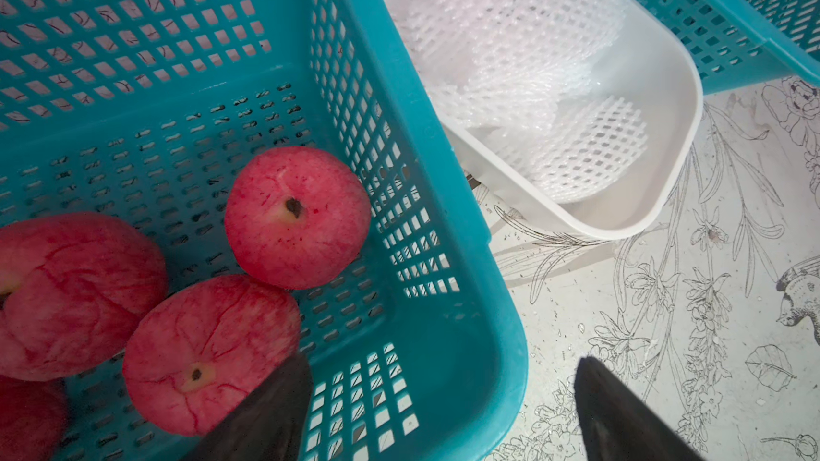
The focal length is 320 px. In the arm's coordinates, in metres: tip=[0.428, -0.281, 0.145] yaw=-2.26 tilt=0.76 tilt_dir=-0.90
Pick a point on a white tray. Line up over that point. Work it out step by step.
White tray: at (623, 219)
Spot straight below the gripper: (412, 332)
Offset right in the image ~ 0.127 m
Offset up in the image ~ 0.061 m
Image right, in the arm's axes = (cos(yaw), sin(yaw)) = (cos(-2.26), sin(-2.26)) = (-0.636, -0.772)
Image up, in the arm's axes = (-sin(yaw), cos(yaw)) = (0.772, -0.636)
Move = offset right * image right + offset up * image up = 0.127 * (-0.636, -0.772) + 0.061 * (0.772, -0.636) = (-0.034, -0.137) m
Goal = tip + move = (0.428, -0.281) + (-0.034, -0.137) = (0.394, -0.418) m
Distance to move = sqrt((-0.034)**2 + (-0.137)**2) = 0.141 m
Lined up already (within 0.02 m)? 0.141 >= 0.02, so no
